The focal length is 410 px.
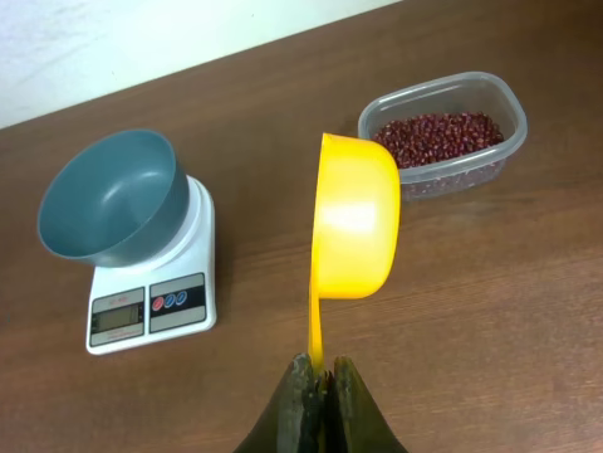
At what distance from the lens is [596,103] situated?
1.469ft

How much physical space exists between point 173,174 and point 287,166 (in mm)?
156

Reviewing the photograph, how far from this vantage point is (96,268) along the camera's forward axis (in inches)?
20.07

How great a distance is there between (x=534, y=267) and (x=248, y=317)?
294 millimetres

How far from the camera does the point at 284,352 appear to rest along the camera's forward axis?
409 millimetres

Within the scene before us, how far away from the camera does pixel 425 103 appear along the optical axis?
0.45 m

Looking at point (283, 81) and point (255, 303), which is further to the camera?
point (283, 81)

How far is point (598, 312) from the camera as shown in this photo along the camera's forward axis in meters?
0.34

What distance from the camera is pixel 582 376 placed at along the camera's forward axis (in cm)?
32.1

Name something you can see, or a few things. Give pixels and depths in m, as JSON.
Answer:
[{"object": "yellow scoop", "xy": [356, 219], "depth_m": 0.127}]

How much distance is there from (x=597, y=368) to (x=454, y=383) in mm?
117

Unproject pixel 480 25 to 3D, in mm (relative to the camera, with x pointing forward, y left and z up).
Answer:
(570, -258, 290)

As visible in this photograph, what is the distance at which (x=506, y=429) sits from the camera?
320mm

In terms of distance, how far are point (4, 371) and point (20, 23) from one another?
503 millimetres

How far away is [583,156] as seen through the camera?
1.375 ft

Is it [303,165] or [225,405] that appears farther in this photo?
[303,165]

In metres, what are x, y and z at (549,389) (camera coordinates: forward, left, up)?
(0.324, -0.206, -0.136)
